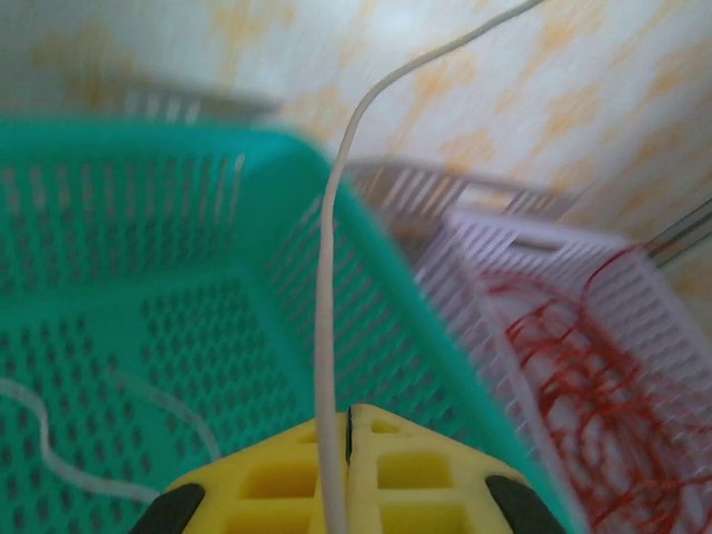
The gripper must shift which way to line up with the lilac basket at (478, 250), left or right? right
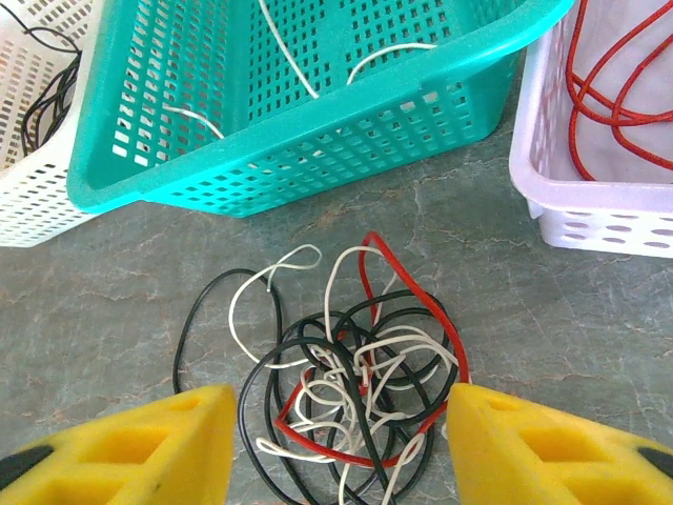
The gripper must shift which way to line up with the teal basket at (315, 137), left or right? left
